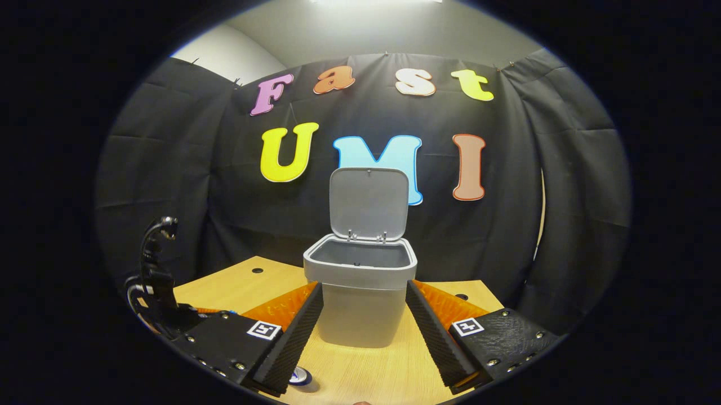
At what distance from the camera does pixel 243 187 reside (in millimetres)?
758

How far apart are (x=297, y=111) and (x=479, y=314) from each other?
91.5 centimetres

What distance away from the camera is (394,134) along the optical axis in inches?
24.05

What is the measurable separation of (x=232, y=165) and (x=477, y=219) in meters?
1.21

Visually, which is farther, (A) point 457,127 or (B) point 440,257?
(B) point 440,257

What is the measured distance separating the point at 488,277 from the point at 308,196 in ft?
2.95

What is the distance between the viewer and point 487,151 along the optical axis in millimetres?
556

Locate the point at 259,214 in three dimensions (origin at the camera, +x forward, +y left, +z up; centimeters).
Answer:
(75.8, 48.7, -3.7)

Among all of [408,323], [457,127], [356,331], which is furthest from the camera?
[457,127]

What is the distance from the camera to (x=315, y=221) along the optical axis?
0.70 meters

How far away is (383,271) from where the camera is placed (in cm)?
26.2

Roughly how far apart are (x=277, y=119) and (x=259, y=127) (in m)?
0.11

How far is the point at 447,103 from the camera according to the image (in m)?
0.56

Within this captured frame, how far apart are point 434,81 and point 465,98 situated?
160 mm

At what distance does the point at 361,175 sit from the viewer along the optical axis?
40.7cm

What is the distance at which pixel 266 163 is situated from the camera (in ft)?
2.32

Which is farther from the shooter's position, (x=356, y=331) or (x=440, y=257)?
(x=440, y=257)

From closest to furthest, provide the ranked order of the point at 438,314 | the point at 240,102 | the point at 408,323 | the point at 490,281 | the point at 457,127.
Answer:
the point at 438,314 → the point at 408,323 → the point at 457,127 → the point at 490,281 → the point at 240,102

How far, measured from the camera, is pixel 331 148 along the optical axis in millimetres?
660

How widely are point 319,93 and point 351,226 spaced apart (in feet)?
2.33

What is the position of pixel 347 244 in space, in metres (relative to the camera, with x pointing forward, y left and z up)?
(0.442, 0.037, -0.104)

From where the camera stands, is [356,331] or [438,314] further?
[356,331]

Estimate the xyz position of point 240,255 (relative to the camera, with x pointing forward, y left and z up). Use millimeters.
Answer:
(816, 693, -304)
